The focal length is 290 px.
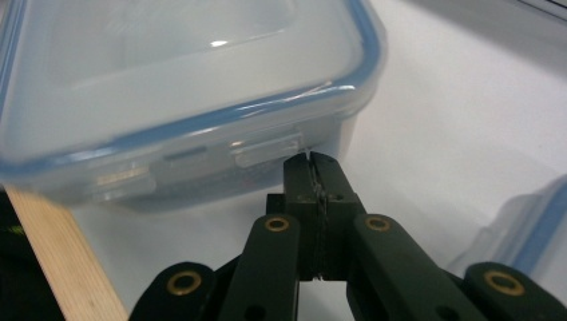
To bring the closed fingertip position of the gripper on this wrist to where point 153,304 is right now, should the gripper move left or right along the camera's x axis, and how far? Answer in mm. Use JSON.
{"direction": "left", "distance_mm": 32}

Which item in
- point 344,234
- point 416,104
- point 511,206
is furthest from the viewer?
point 416,104

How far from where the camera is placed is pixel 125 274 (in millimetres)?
130

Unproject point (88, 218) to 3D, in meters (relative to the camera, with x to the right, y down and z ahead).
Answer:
(-0.096, 0.029, 0.143)

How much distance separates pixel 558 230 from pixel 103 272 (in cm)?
18.4

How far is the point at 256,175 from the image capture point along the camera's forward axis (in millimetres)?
126

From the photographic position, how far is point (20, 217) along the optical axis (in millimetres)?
149

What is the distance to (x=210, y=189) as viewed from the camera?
139mm

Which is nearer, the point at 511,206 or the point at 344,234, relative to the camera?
the point at 344,234

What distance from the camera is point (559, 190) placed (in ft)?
0.42

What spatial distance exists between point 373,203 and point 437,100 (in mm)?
69

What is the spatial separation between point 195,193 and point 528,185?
0.15 metres

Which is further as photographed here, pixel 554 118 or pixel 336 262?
pixel 554 118

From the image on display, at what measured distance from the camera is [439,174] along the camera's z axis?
13.7cm

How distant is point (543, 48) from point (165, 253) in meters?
0.23

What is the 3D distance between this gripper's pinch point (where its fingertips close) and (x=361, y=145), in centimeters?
4.8

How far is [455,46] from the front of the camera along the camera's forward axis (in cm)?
16.8

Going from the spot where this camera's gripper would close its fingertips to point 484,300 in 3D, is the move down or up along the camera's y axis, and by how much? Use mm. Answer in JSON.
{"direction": "down", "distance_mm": 19}

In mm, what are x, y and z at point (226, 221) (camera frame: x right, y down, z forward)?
(-27, 29, 137)

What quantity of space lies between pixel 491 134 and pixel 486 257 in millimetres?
72

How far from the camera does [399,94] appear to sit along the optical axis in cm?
15.8

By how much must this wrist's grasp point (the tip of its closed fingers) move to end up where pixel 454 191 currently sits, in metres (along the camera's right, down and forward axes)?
(0.070, 0.008, 0.021)

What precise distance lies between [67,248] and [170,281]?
117mm

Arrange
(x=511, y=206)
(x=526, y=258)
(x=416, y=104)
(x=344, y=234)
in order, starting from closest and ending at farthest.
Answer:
1. (x=344, y=234)
2. (x=526, y=258)
3. (x=511, y=206)
4. (x=416, y=104)

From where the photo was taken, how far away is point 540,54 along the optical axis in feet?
0.53

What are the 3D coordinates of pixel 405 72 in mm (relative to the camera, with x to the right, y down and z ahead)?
(69, -49, 163)
